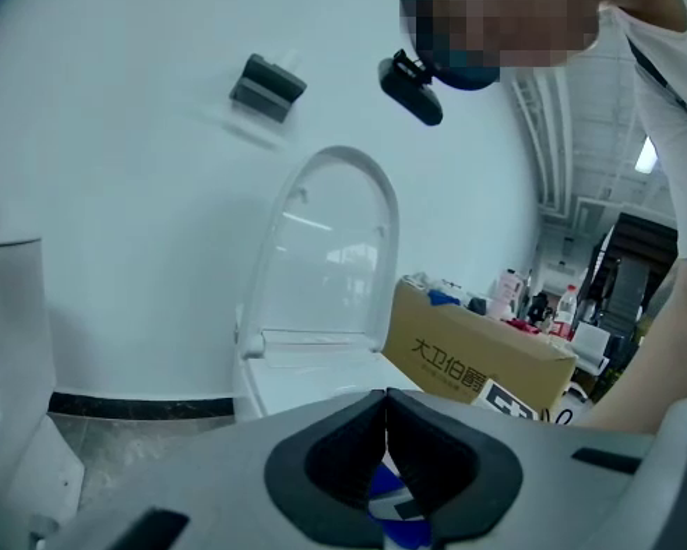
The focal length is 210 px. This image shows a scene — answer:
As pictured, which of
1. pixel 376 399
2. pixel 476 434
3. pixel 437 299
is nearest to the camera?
pixel 476 434

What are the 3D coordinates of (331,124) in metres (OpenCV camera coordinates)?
(-0.052, -0.494, 0.628)

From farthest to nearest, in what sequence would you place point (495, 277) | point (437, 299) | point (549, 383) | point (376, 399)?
point (495, 277), point (437, 299), point (549, 383), point (376, 399)

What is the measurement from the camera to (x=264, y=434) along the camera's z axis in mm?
63

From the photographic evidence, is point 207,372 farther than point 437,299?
No

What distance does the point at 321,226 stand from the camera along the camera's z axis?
52.3 centimetres

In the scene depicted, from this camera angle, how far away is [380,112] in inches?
27.52

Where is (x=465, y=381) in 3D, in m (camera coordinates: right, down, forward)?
(0.449, 0.402, 0.652)

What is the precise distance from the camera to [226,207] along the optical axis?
1.798 feet

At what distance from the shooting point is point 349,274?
0.58 m

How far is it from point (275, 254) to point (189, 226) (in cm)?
27.7

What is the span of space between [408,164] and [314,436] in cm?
99.2

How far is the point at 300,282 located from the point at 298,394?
25.0 cm

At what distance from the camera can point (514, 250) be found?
81.33 inches

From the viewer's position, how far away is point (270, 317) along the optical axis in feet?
1.54

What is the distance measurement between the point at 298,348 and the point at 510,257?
261.8 centimetres

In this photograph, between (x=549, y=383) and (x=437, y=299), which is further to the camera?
(x=437, y=299)

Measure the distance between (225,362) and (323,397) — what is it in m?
0.45

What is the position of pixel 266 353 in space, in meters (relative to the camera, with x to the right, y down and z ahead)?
(-0.169, 0.166, 0.430)

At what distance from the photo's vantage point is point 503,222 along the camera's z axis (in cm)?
162.8

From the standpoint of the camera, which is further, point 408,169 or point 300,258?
point 408,169

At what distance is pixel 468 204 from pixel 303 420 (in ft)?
4.87

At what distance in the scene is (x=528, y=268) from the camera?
9.345ft
